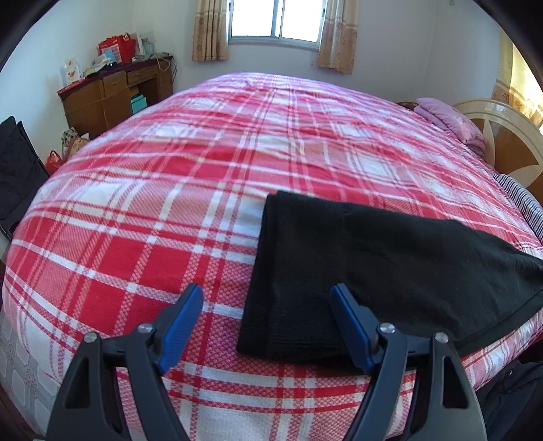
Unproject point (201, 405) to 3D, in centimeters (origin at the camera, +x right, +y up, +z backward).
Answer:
(-3.5, -9.7, -8.1)

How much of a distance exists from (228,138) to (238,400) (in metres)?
0.296

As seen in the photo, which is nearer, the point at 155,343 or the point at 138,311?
the point at 155,343

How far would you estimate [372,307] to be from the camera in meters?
0.113

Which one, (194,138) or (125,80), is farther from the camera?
(125,80)

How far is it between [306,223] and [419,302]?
0.105 metres

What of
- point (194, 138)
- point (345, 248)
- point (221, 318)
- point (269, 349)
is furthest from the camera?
point (194, 138)

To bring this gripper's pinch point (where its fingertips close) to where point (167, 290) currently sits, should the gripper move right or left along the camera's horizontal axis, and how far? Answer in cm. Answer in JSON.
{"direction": "left", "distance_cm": 6.3}

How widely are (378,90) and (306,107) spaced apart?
6.525ft

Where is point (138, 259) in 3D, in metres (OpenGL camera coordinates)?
(-0.091, -0.020, -0.129)

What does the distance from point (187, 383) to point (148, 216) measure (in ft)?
0.421

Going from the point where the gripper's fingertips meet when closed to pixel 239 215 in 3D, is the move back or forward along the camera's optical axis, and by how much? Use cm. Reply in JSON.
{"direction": "forward", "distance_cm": 4.1}

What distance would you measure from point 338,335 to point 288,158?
0.721ft

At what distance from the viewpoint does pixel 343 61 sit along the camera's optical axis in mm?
1419

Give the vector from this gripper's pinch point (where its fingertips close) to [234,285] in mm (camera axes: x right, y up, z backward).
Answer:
(-20, 0, -2)

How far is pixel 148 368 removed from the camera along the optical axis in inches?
1.88

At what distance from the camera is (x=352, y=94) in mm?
904

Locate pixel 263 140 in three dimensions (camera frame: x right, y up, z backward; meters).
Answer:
(-0.003, 0.131, -0.280)

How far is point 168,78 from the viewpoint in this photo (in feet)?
5.226

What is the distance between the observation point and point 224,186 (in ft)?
0.631

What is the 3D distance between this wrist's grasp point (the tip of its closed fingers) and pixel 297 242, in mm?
36

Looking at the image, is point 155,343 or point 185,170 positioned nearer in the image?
point 155,343

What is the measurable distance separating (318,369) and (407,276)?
0.309 ft

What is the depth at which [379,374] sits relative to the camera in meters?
0.047

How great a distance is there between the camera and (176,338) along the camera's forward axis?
73 mm

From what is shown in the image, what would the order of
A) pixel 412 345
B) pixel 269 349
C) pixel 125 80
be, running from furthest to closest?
1. pixel 125 80
2. pixel 269 349
3. pixel 412 345

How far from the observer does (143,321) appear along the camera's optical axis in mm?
104
